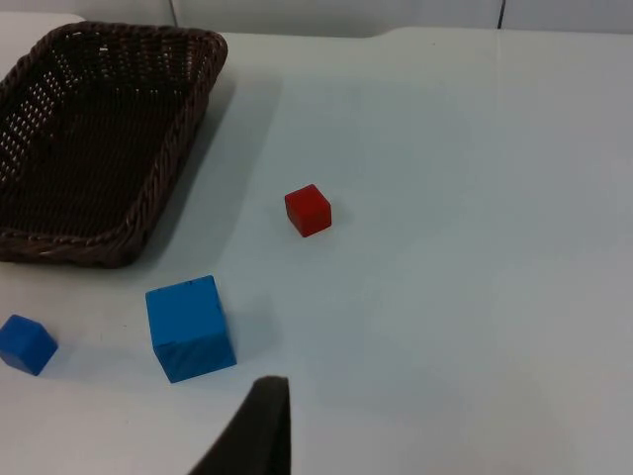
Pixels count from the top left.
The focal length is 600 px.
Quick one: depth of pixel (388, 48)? Roughly 69.7 centimetres from the viewpoint.
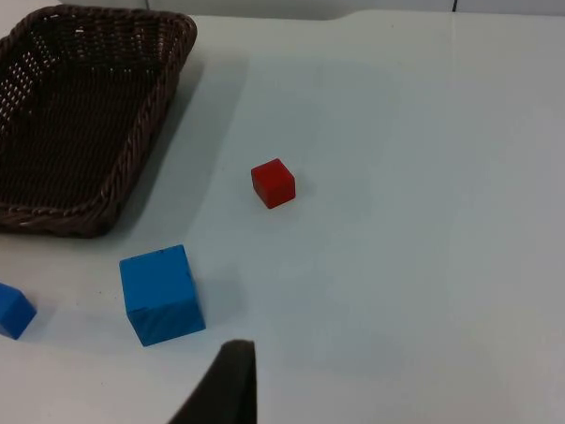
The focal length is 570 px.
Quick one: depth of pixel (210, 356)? Roughly 42.4 centimetres from the viewpoint.
